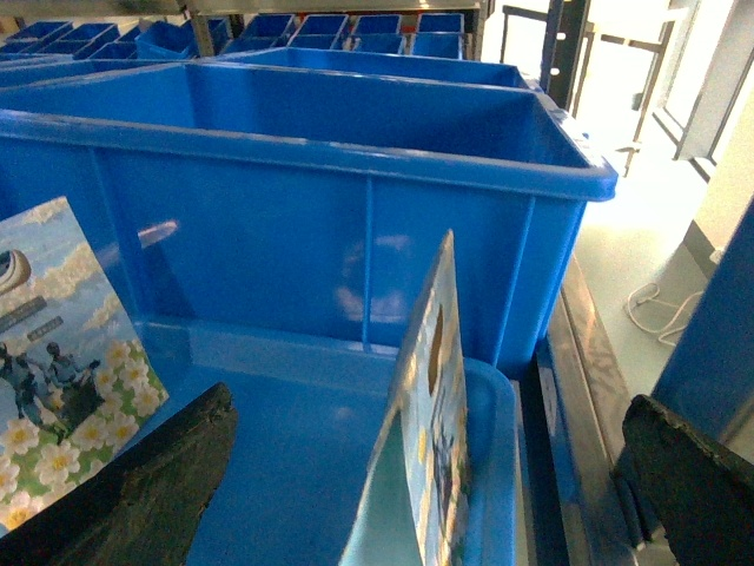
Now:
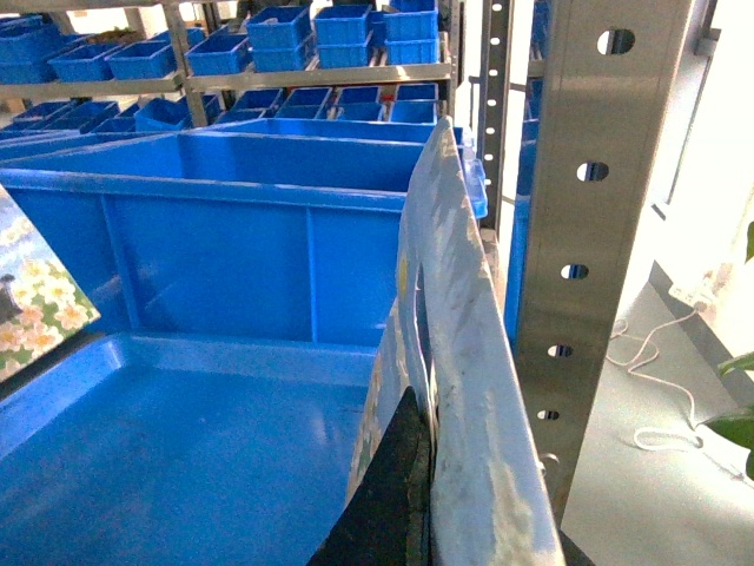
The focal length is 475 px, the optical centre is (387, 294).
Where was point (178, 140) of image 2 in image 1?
[187, 72]
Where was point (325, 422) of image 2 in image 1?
hidden
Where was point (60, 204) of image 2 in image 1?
[38, 155]
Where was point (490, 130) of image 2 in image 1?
[555, 71]
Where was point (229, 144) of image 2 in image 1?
[246, 78]
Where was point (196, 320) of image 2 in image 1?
[214, 305]
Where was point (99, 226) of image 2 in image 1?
[90, 186]
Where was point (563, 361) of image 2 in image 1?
out of view
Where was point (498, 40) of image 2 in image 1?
out of view
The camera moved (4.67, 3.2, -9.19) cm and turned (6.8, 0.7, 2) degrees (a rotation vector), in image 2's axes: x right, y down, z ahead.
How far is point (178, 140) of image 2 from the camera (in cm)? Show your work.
Same point in image 1: (187, 72)
Lens distortion: small
Corrected for the turn = (187, 72) rotated by (-6.8, -0.7, -2) degrees = (183, 143)
Disparity in x = 183 − 178 = 5 px, too small to triangulate
Depth by eye ≈ 74.0 cm
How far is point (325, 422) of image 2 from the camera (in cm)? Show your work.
Same point in image 1: hidden, so can't triangulate
Depth by eye ≈ 38.7 cm
